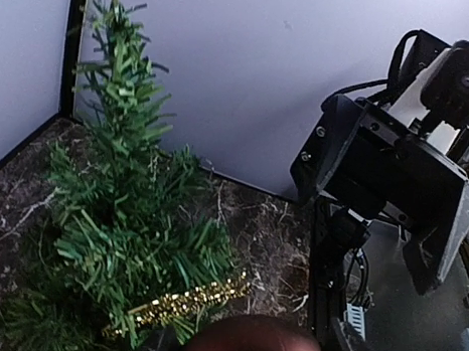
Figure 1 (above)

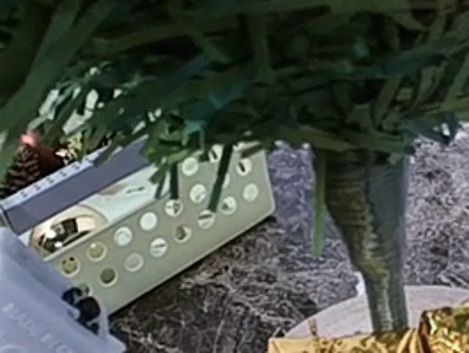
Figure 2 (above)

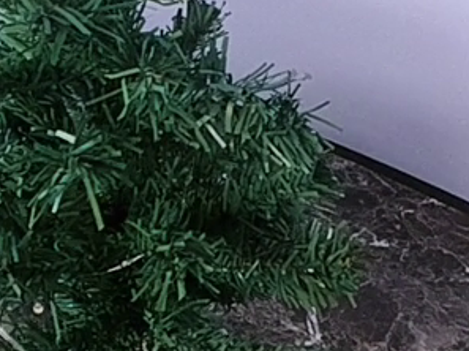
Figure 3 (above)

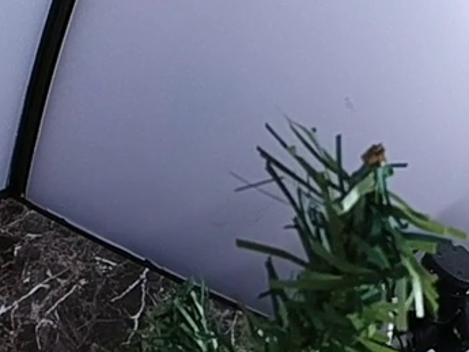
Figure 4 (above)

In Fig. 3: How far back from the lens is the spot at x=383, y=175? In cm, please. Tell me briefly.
Maybe 59.9 cm.
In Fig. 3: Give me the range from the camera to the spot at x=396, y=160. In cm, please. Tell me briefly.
About 62.1 cm from the camera.
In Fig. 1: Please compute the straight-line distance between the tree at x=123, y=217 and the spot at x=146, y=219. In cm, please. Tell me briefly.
Around 1.4 cm.
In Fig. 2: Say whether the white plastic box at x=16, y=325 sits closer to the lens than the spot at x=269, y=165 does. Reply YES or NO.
YES
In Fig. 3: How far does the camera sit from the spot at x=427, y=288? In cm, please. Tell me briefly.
Looks like 49.3 cm.
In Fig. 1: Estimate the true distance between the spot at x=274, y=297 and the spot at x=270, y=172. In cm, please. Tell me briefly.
approx 37.4 cm
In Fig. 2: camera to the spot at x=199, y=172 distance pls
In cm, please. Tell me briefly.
29.2 cm or so.
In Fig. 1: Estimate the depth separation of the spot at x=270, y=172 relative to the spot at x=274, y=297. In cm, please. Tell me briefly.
By about 28.6 cm.
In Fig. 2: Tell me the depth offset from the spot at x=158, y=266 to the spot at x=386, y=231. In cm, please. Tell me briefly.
Close to -18.7 cm.
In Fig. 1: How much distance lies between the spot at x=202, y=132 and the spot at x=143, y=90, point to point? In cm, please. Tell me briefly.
I'd say 75.7 cm.
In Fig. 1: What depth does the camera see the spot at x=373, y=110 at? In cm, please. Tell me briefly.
Roughly 22.4 cm.
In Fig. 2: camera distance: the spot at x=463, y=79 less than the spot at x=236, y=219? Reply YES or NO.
YES
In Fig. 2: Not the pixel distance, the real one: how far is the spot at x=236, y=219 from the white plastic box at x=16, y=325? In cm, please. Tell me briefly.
approx 24.0 cm
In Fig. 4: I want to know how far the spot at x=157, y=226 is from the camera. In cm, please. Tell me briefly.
Its depth is about 85.8 cm.
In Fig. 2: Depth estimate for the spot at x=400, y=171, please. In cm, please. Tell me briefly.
Maybe 10.5 cm.
